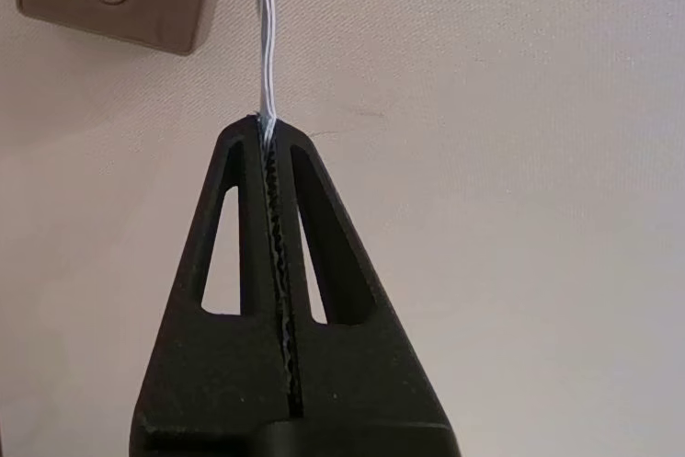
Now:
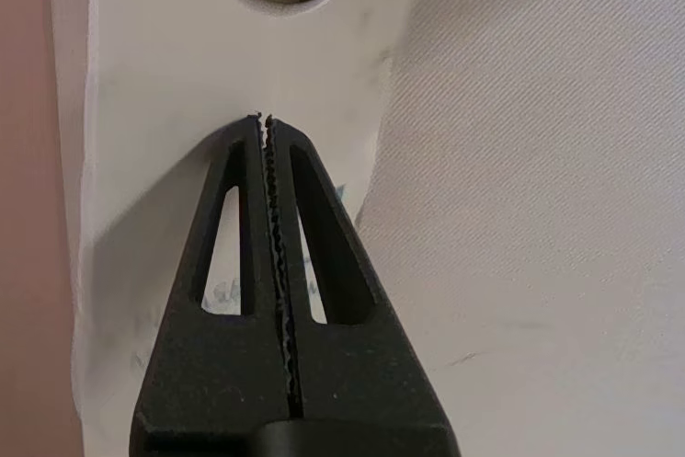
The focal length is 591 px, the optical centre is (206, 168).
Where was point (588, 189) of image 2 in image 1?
out of view
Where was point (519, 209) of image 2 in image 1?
out of view
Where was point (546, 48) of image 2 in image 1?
out of view
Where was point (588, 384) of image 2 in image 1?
[403, 164]
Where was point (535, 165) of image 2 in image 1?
out of view
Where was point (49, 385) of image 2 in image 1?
out of view
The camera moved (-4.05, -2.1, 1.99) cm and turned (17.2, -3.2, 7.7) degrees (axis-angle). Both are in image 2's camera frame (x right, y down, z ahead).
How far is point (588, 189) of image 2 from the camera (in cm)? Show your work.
Same point in image 1: out of view, so can't triangulate
Depth ≈ 18.3 cm
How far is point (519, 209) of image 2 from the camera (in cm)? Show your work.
Same point in image 1: out of view, so can't triangulate
Depth ≈ 19.0 cm
